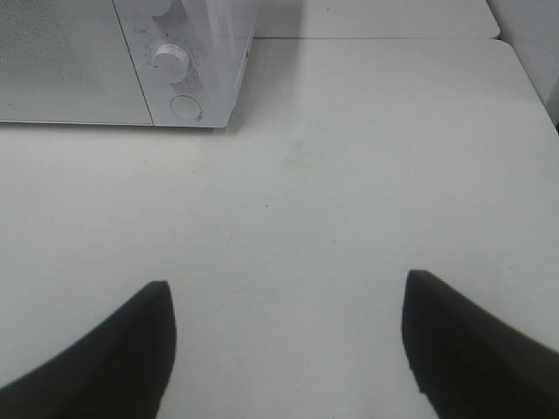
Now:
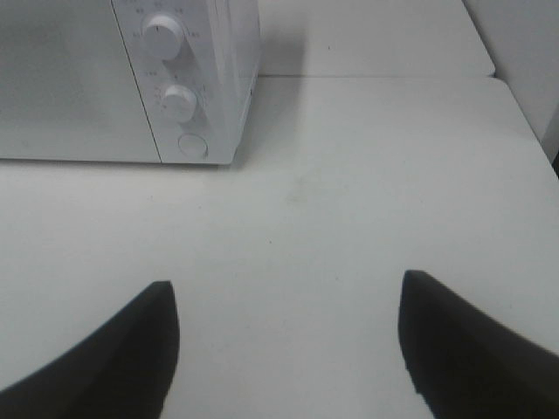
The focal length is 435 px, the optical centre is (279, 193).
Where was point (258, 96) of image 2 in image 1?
[254, 58]
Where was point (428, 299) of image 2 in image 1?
on the gripper
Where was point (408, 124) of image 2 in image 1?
[409, 88]
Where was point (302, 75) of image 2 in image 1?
[300, 37]
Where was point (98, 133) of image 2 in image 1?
[88, 95]
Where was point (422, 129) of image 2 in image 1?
[423, 93]
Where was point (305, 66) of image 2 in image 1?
[303, 27]
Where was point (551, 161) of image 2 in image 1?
[555, 126]
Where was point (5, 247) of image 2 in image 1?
out of view
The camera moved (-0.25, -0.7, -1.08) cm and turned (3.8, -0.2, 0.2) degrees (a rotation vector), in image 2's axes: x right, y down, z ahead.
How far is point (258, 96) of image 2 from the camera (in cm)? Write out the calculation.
Same point in image 1: (254, 58)
Lens distortion: small
With the camera's turn undone = (254, 58) rotated by (-3.8, 0.2, -0.2) degrees = (256, 89)
Disparity in y = 89 - 96 = -7 px, too small to triangulate
Depth by eye ≈ 68.2 cm
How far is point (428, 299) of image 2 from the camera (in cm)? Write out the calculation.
Same point in image 1: it moves with the camera, so can't triangulate
Depth by eye ≈ 10.6 cm
